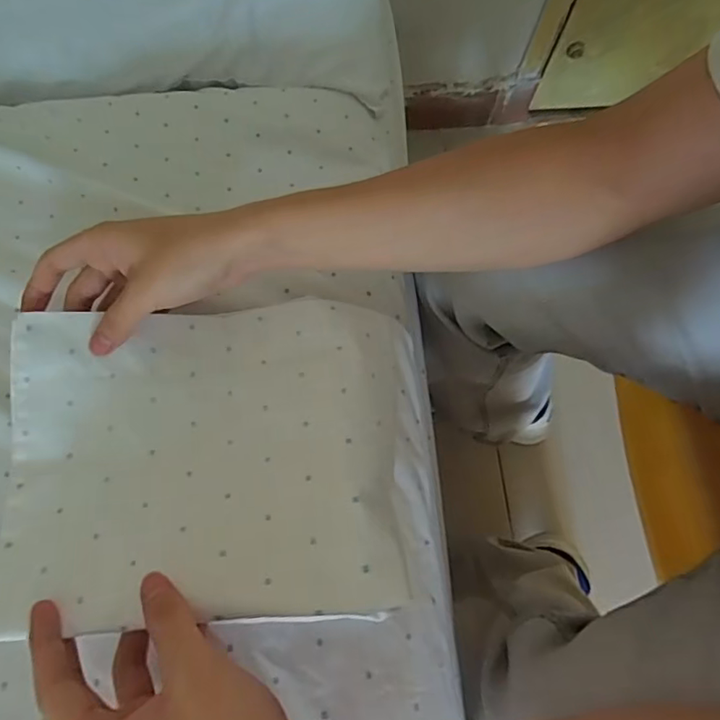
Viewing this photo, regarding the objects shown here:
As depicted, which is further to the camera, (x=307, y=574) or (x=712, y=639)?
(x=712, y=639)

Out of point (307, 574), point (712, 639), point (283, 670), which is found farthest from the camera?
point (712, 639)

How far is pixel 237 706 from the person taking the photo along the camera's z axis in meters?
0.26

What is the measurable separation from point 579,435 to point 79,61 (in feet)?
2.77

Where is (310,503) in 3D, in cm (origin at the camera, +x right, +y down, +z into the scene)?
(-3.2, 7.9, 32.2)

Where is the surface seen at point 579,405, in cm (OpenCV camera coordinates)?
(33.0, 5.8, 89.1)

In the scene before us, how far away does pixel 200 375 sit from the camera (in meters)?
0.37

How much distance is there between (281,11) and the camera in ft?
1.48

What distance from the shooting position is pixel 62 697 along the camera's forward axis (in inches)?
10.53

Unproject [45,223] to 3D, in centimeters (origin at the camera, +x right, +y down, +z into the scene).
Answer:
(-26.6, -11.6, 41.1)

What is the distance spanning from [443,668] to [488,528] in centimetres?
54.2

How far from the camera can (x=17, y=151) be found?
420mm

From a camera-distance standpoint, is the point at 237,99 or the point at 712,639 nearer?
the point at 712,639

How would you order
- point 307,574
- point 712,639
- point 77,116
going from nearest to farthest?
point 307,574 < point 712,639 < point 77,116

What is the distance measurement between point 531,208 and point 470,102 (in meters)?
0.90

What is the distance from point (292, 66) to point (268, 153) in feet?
0.32

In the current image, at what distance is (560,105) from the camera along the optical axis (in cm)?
117.0

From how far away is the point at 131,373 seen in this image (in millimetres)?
357

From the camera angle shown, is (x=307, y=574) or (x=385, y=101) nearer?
(x=307, y=574)

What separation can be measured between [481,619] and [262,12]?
2.278 ft

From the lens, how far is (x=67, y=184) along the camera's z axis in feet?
1.38

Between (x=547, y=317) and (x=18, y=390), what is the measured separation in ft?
1.29

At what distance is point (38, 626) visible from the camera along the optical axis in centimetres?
29.3
